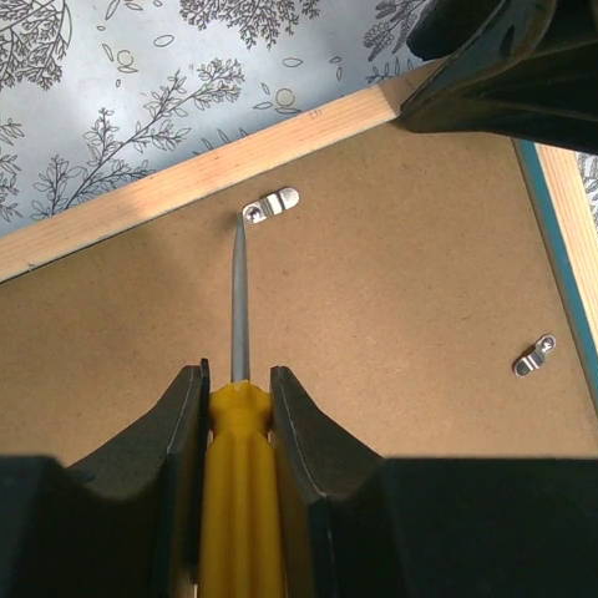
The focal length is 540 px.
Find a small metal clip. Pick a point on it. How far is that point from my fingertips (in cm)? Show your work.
Where the fingertips would meet: pixel (241, 372), depth ≈ 14.9 cm
Small metal clip: pixel (531, 361), depth ≈ 23.2 cm
Forward = object depth - fingertip depth = 23.2 - 14.9 = 8.3 cm
Right of the fingertips ≈ 12.5 cm
Down from the fingertips ≈ 0.6 cm
Total distance = √(forward² + right² + down²) = √(8.3² + 12.5² + 0.6²) = 15.0 cm
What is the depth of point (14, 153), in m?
0.206
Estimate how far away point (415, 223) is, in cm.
22.0
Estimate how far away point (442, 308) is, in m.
0.226
